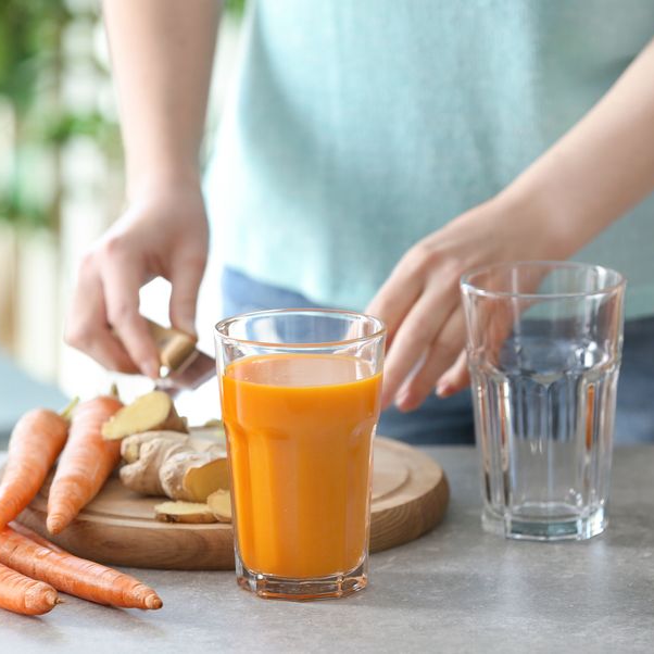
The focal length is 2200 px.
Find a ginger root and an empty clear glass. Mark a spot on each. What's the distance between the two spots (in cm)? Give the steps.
Ginger root: pixel (174, 466), depth ≈ 114.6 cm
Empty clear glass: pixel (544, 394), depth ≈ 114.1 cm
Gap across the image ≈ 19.7 cm
Depth gap = 114.6 − 114.1 = 0.5 cm
Straight-line distance = √(gap across the image² + depth gap²) = √(19.7² + 0.5²) = 19.7 cm
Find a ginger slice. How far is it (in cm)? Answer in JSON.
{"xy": [145, 417], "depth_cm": 122.0}
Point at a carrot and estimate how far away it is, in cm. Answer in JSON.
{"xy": [37, 554], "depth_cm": 110.1}
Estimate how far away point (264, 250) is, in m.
1.501
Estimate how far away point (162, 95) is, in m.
1.399
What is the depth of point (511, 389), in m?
1.144
